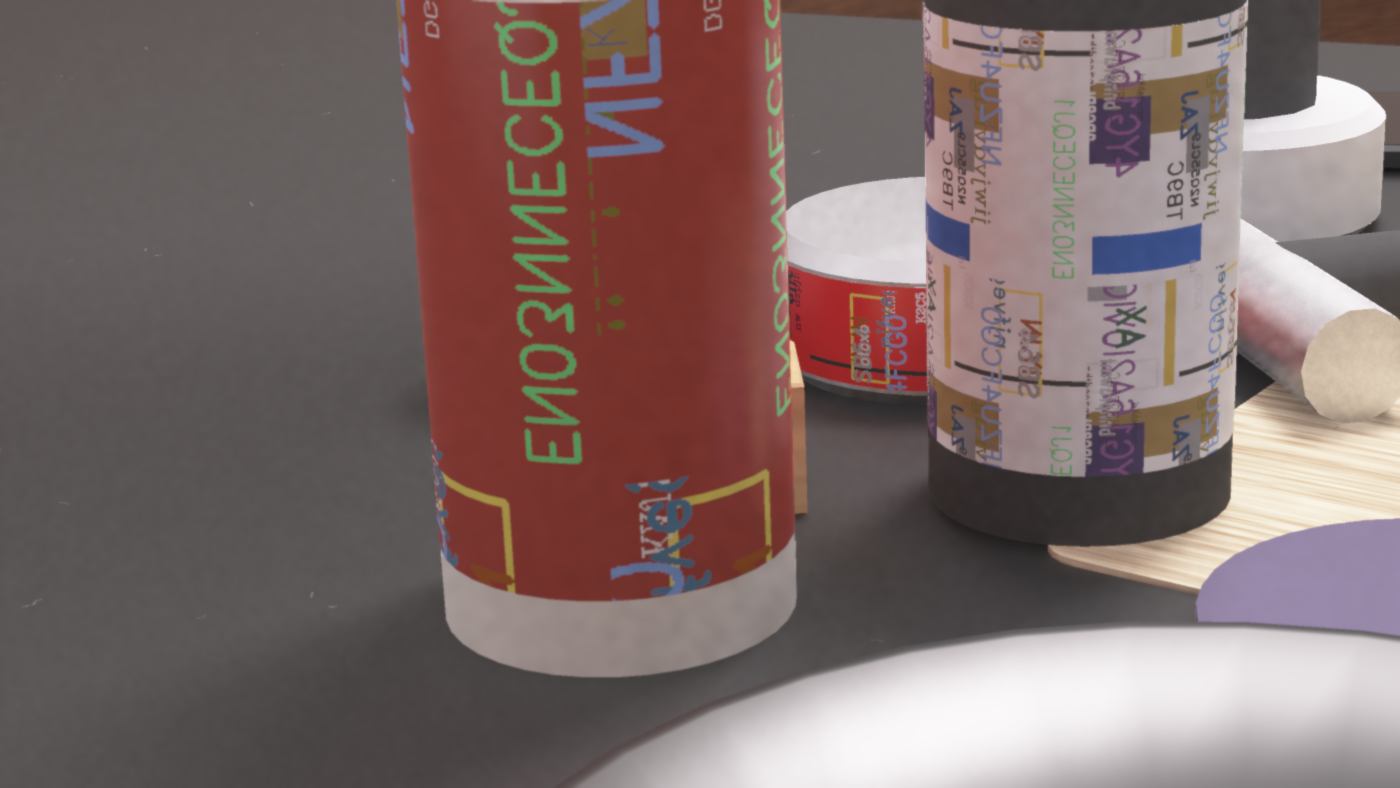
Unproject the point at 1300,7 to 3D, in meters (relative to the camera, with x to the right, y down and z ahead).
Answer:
(0.164, -0.105, 0.685)

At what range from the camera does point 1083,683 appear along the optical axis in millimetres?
401

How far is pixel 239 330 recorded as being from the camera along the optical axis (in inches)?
26.05

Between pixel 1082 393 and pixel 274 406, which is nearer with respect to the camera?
pixel 1082 393

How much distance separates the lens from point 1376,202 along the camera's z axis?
70.2 cm

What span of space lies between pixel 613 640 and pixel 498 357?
5.6 centimetres

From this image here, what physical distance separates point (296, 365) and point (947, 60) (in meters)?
0.217

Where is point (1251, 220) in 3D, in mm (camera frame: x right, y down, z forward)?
(149, -47, 680)

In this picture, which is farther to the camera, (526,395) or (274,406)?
(274,406)

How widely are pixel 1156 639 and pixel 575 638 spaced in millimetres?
107

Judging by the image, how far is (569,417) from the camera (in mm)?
440

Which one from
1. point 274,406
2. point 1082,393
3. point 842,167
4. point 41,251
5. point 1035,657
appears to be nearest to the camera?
point 1035,657

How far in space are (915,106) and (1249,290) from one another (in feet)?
1.000

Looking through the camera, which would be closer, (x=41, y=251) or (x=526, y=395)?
(x=526, y=395)

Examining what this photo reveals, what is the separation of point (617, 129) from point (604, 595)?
0.085m

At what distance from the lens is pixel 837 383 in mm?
589

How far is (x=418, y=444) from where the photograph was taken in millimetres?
575

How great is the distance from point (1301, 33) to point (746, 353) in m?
0.302

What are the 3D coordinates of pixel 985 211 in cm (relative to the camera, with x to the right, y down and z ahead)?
(5.5, -3.5, 48.6)

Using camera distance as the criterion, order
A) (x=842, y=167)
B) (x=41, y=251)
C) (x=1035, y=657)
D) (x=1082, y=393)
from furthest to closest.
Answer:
(x=842, y=167) > (x=41, y=251) > (x=1082, y=393) > (x=1035, y=657)

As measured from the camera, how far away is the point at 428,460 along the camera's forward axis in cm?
56.5

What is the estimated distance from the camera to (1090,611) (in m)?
0.474

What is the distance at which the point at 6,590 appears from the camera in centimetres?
50.4
